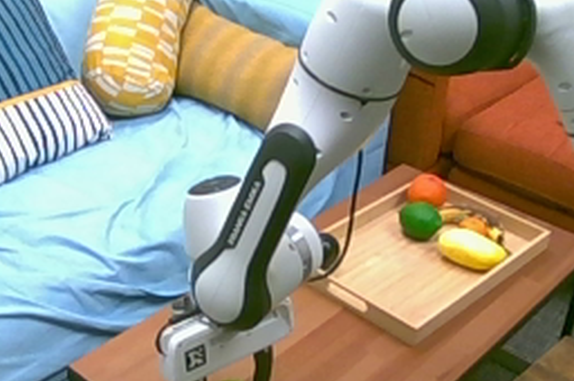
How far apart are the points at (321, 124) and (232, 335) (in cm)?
37.2
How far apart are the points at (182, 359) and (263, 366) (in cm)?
14.7
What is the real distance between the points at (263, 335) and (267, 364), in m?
0.06
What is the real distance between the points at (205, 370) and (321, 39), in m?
0.47
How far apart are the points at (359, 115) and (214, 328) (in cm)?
37.2
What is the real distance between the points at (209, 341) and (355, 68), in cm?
43.2
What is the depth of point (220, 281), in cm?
97.5
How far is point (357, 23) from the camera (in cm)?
84.5
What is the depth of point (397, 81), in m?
0.88
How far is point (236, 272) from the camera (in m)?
0.96
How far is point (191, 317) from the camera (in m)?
1.13
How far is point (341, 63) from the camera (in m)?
0.87
